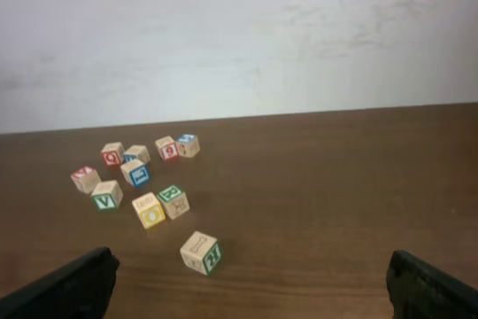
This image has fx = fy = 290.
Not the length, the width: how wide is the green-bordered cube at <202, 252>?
The estimated width of the green-bordered cube at <202, 252> is 1.7 in.
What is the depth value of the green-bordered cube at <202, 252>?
Seen from the camera, the green-bordered cube at <202, 252> lies at a depth of 11.8 in.
